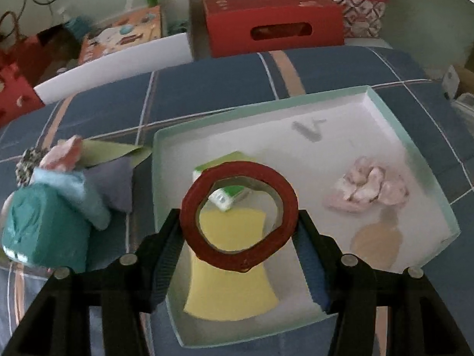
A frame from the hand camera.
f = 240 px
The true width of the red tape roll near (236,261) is 2.2 in.
